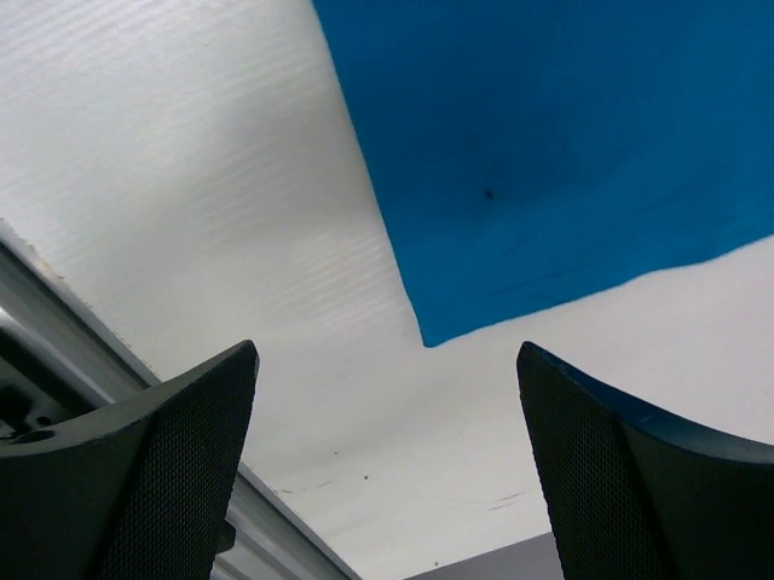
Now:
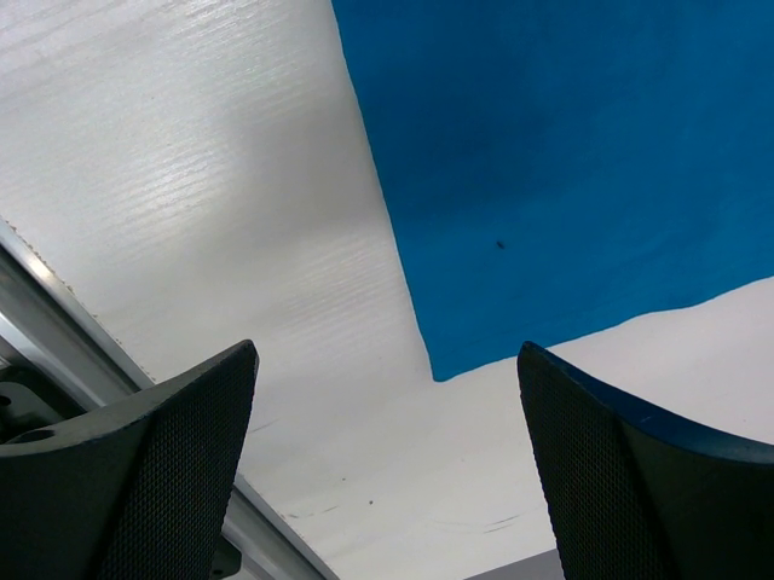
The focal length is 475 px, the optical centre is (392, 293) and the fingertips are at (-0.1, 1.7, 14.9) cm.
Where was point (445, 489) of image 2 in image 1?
[443, 464]
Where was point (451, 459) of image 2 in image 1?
[448, 431]
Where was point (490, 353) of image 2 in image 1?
[483, 316]
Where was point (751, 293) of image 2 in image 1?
[770, 247]
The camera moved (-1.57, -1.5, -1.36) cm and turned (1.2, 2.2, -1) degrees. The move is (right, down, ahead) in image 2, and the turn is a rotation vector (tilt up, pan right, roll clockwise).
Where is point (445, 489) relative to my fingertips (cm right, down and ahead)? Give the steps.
Same point in image 1: (443, 464)
Lens distortion: small
With the camera's turn undone = (443, 464) rotated by (-1.2, -2.2, 1) degrees = (422, 475)
Shift in x = 422 - 445 = -23 px
Pixels from centre = 422 - 392 = 30 px
Depth = (focal length × move right - pixels from centre × move ahead) / shift = (475 × (-1.57) - 30 × (-1.36)) / (-23) = (-745.75 - (-40.8)) / (-23) = -704.95 / (-23) = 30.7 cm
Right of the camera ≈ 3.5 cm
Down from the camera ≈ 12.8 cm
Offset = (right, down, depth) - fingertips = (3.5, 12.8, 30.7) - (-0.1, 1.7, 14.9) = (3.6, 11.1, 15.8) cm
Would the fingertips close on that exact spot? no
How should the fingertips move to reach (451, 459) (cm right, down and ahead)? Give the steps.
Same point in image 1: (448, 431)
Lens distortion: small
With the camera's turn undone = (448, 431) rotated by (-1.2, -2.2, 1) degrees = (427, 442)
Shift in x = 427 - 451 = -24 px
Pixels from centre = 427 - 392 = 35 px
Depth = (focal length × move right - pixels from centre × move ahead) / shift = (475 × (-1.57) - 35 × (-1.36)) / (-24) = (-745.75 - (-47.6)) / (-24) = -698.15 / (-24) = 29.1 cm
Right of the camera = (x - centre x) × depth / focal length = (451 - 392) × 29.1 / 475 = 3.6 cm
Down from the camera = (y - centre y) × depth / focal length = (459 - 293) × 29.1 / 475 = 10.2 cm
Offset = (right, down, depth) - fingertips = (3.6, 10.2, 29.1) - (-0.1, 1.7, 14.9) = (3.7, 8.5, 14.2) cm
Would the fingertips close on that exact spot? no
